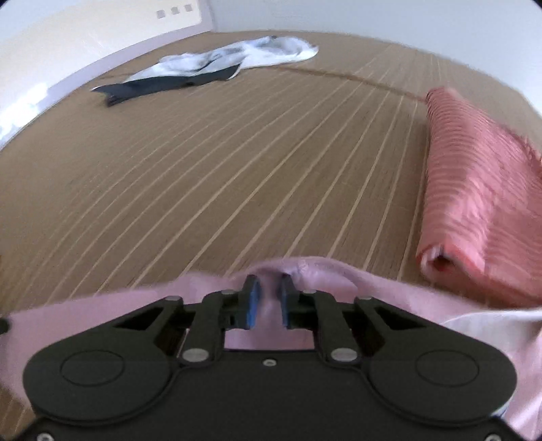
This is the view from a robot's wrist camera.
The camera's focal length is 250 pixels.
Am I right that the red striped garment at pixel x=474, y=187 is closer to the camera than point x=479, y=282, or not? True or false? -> false
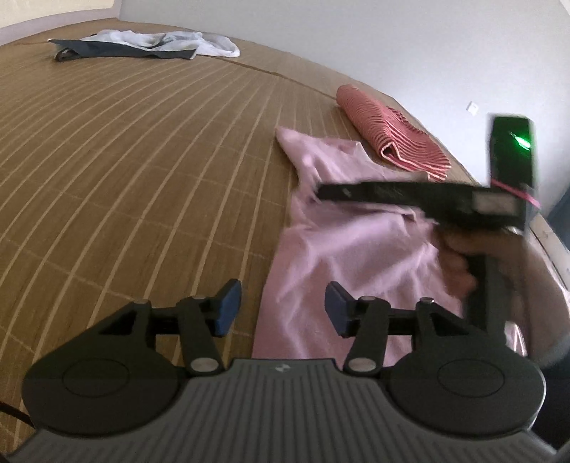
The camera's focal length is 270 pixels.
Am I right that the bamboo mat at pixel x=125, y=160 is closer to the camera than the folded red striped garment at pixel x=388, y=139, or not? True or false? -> true
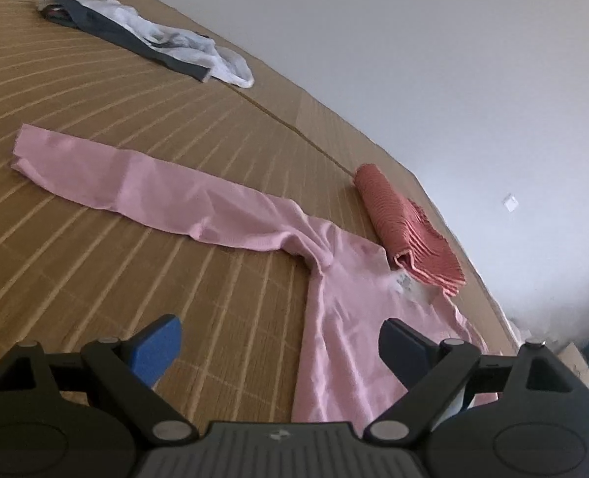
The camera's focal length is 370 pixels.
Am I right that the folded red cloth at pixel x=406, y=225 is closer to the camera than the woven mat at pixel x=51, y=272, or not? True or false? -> false
